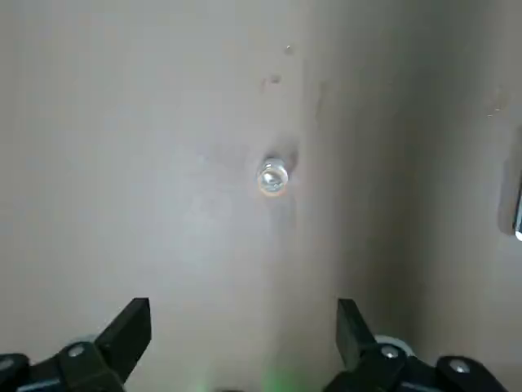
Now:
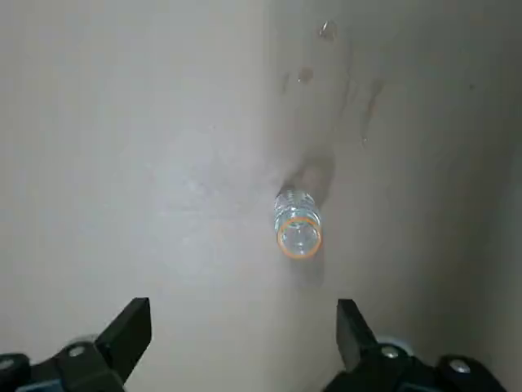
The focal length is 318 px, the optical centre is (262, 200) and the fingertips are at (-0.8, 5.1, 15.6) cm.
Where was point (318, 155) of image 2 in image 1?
[287, 135]
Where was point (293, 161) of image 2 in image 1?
[270, 139]
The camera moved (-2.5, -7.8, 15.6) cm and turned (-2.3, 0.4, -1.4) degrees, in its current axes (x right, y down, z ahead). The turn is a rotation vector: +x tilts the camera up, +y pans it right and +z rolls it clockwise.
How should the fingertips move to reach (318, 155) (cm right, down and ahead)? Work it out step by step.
Same point in image 1: (287, 135)
Lens distortion: small
Without the rotation = (287, 135) rotated by (2.3, -0.4, 1.4) degrees = (287, 122)
Shift in y = 122 - 155 = -33 px
Pixels from centre = 122 - 200 = -78 px
Depth = (focal length × move down - pixels from centre × move ahead) / shift = (318 × (-7.8) - (-78) × 15.6) / (-33) = (-2480.4 - (-1216.8)) / (-33) = -1263.6 / (-33) = 38.3 cm
Right of the camera = (x - centre x) × depth / focal length = (318 - 262) × 38.3 / 318 = 6.7 cm
Down from the camera = (y - centre y) × depth / focal length = (155 - 200) × 38.3 / 318 = -5.4 cm
Offset = (right, down, depth) - fingertips = (6.7, -5.4, 38.3) - (-0.8, 5.1, 15.6) = (7.5, -10.5, 22.7) cm
Between the fingers? no
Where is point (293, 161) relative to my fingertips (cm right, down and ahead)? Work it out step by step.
Same point in image 1: (270, 139)
Lens distortion: small
Without the rotation = (270, 139) rotated by (2.3, -0.4, 1.4) degrees = (269, 126)
Shift in y = 126 - 161 = -35 px
Pixels from centre = 126 - 200 = -74 px
Depth = (focal length × move down - pixels from centre × move ahead) / shift = (318 × (-7.8) - (-74) × 15.6) / (-35) = (-2480.4 - (-1154.4)) / (-35) = -1326 / (-35) = 37.9 cm
Right of the camera = (x - centre x) × depth / focal length = (293 - 262) × 37.9 / 318 = 3.7 cm
Down from the camera = (y - centre y) × depth / focal length = (161 - 200) × 37.9 / 318 = -4.6 cm
Offset = (right, down, depth) - fingertips = (3.7, -4.6, 37.9) - (-0.8, 5.1, 15.6) = (4.5, -9.7, 22.3) cm
Between the fingers? no
